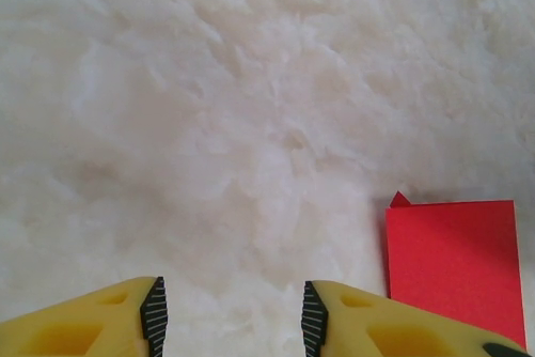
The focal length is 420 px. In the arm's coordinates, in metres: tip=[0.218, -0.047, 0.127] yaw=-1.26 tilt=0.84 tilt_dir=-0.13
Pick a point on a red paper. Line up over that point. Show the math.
Red paper: at (454, 257)
Where the gripper would land: (126, 282)
Error right in the picture ≈ 0.191 m
Error up in the picture ≈ 0.014 m
Picture right, in the arm's axes = (cos(yaw), sin(yaw)) = (cos(-1.26), sin(-1.26)) = (0.306, -0.952)
Picture up, in the arm's axes = (-sin(yaw), cos(yaw)) = (0.952, 0.306)
Move = error right × picture right + error up × picture up = 0.191 × (0.306, -0.952) + 0.014 × (0.952, 0.306) = (0.072, -0.178) m
Target = tip + move = (0.218, -0.047) + (0.072, -0.178) = (0.290, -0.225) m
Length of the move = √(0.072² + (-0.178)²) = 0.192 m
Lined up to begin with (within 0.02 m)? 0.192 ≥ 0.02, so no
